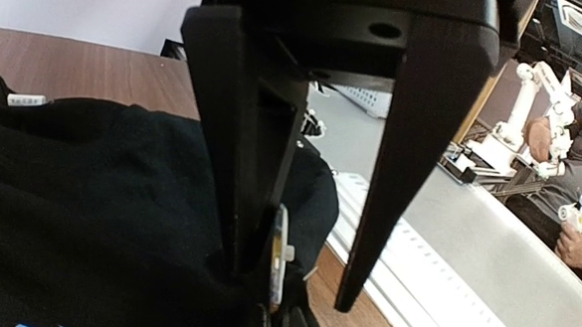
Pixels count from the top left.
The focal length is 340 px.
Which is farther from the tips of the gripper's fingers, the white tag or the shirt located at <65, 197>? the white tag
Tell me whether the white tag needs to go down or up in the image to reach the brooch. down
Would a robot that picked up the brooch and carried it to the white tag need to move it farther from the camera or closer to the camera? farther
Left or right: which way does the brooch travel to reach the shirt located at <65, 197> in this shot? left
